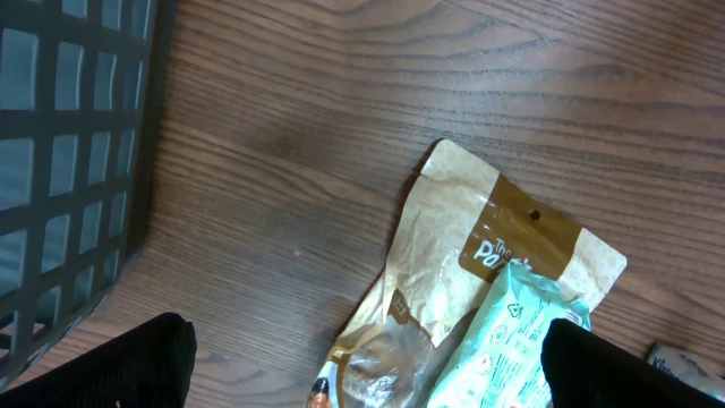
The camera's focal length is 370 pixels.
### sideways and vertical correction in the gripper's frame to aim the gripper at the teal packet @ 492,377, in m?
Move 0.076 m to the right and 0.113 m down.

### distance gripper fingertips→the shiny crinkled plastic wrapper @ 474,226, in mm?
I estimate 142 mm.

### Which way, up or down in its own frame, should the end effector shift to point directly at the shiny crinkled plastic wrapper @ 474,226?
Move the gripper down.

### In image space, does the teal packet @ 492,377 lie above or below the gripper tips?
In the picture, the teal packet @ 492,377 is below the gripper tips.

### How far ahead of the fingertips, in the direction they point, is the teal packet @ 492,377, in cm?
Approximately 7.7 cm.

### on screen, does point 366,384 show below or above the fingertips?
Point 366,384 appears below the fingertips in the image.

